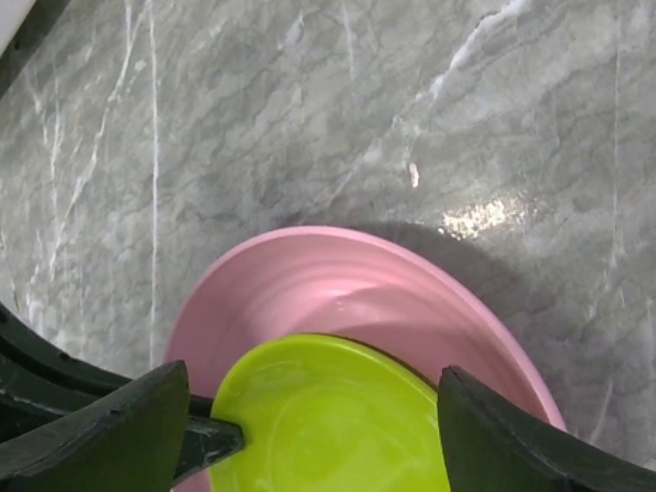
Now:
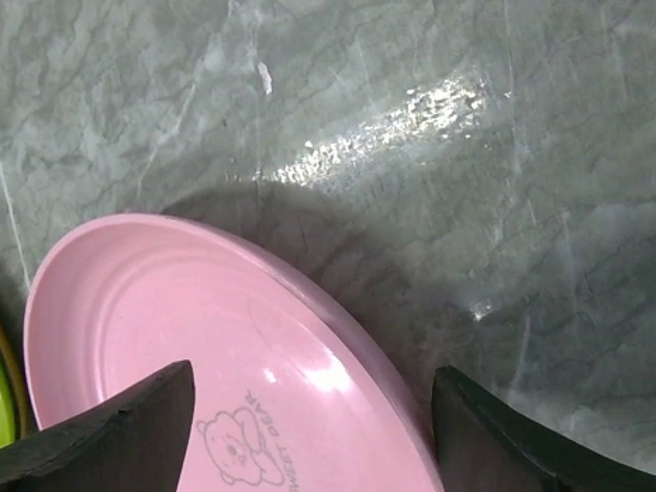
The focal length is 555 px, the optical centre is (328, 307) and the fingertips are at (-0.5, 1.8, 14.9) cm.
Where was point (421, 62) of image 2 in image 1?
[545, 178]
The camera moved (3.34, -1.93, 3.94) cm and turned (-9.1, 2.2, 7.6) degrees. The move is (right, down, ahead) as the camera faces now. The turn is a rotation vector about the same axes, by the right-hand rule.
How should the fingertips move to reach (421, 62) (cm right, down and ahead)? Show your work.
Same point in image 1: (545, 178)
Lens distortion: small
Without the rotation = (545, 178) rotated by (9.1, -2.2, -7.6) degrees = (506, 55)
Parallax in x = 506 - 421 = 85 px
Pixels from centre = 506 - 328 = 178 px
Depth = (focal length * move right - pixels from centre * move ahead) / parallax = (555 * 3.34 - 178 * 3.94) / 85 = (1853.7 - 701.32) / 85 = 1152.38 / 85 = 13.6 cm
Right of the camera = (x - centre x) * depth / focal length = (421 - 328) * 13.6 / 555 = 2.3 cm
Down from the camera = (y - centre y) * depth / focal length = (62 - 307) * 13.6 / 555 = -6.0 cm
From the fingertips = (right, down, depth) - fingertips = (2.3, -6.0, 13.6) - (-0.5, 1.8, 14.9) = (2.8, -7.8, -1.3) cm
Between the fingers? no
